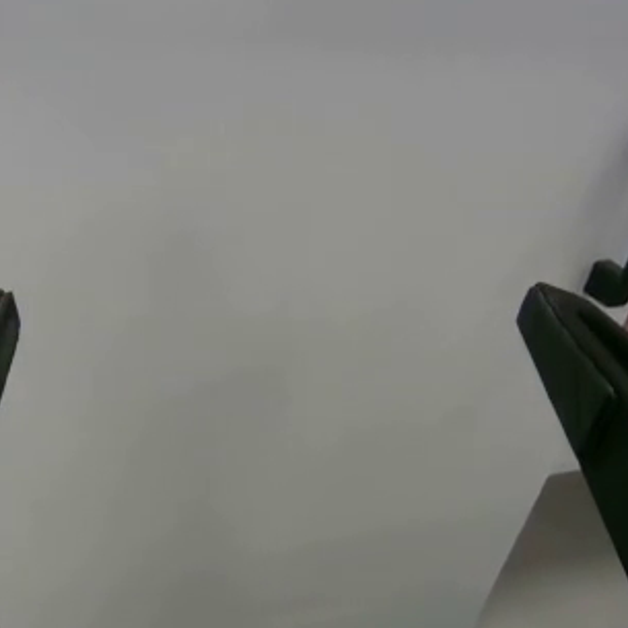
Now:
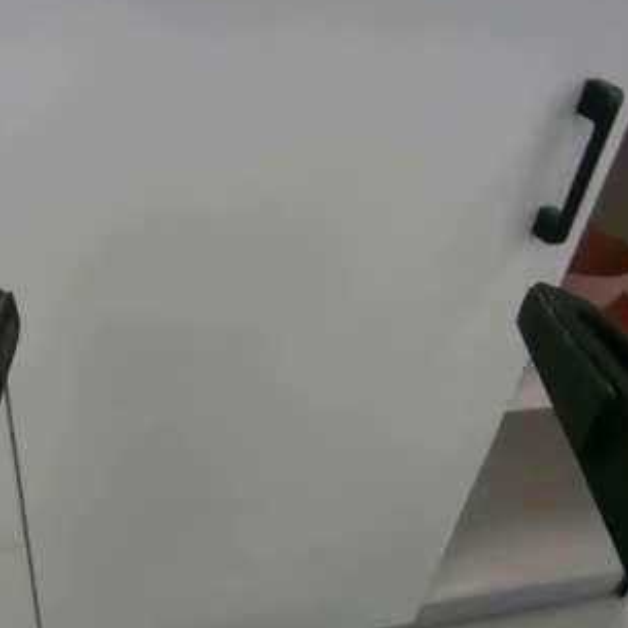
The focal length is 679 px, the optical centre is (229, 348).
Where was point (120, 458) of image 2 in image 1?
[104, 560]
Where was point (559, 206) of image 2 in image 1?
[620, 262]
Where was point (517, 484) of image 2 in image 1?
[546, 530]
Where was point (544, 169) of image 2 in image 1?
[605, 217]
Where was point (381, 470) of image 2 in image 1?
[406, 551]
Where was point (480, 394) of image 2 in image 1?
[520, 466]
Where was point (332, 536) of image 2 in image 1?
[350, 621]
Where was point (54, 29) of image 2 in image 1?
out of view
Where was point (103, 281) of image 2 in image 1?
[74, 372]
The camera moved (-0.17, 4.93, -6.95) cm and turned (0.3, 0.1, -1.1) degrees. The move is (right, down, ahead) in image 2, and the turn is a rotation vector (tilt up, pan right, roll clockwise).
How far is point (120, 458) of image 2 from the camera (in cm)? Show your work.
Same point in image 1: (104, 560)
Lens distortion: small
With the camera's turn undone = (104, 560) rotated by (-0.3, -0.1, 1.1) degrees = (98, 562)
Shift in y = 562 − 458 = 104 px
Pixels from centre = 562 − 348 = 214 px
Depth = (focal length × move down − pixels from centre × move ahead) / shift = (679 × 4.93 − 214 × (-6.95)) / 104 = (3347.47 − (-1487.3)) / 104 = 4834.77 / 104 = 46.5 cm
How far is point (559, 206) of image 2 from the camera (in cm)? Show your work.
Same point in image 1: (620, 262)
Lens distortion: small
With the camera's turn undone = (620, 262) rotated by (-0.3, -0.1, 1.1) degrees = (620, 273)
Shift in y = 273 − 206 = 67 px
Pixels from centre = 273 − 348 = -75 px
Depth = (focal length × move down − pixels from centre × move ahead) / shift = (679 × 4.93 − (-75) × (-6.95)) / 67 = (3347.47 − 521.25) / 67 = 2826.22 / 67 = 42.2 cm
